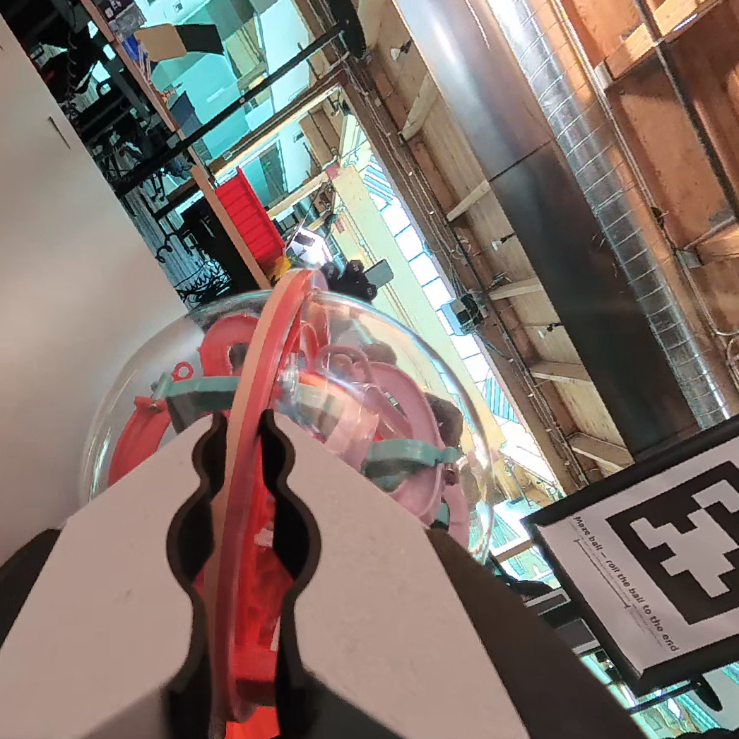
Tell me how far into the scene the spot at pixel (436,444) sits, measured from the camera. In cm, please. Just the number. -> 18.0
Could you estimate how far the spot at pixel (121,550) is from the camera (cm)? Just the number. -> 8.0
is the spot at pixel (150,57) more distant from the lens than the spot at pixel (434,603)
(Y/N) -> Y.
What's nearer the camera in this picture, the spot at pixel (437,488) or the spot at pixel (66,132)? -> spot at pixel (437,488)
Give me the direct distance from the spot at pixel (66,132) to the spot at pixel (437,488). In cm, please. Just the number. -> 70.4
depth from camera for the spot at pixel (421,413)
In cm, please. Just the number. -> 18.1
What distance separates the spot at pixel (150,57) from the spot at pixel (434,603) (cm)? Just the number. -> 415.3
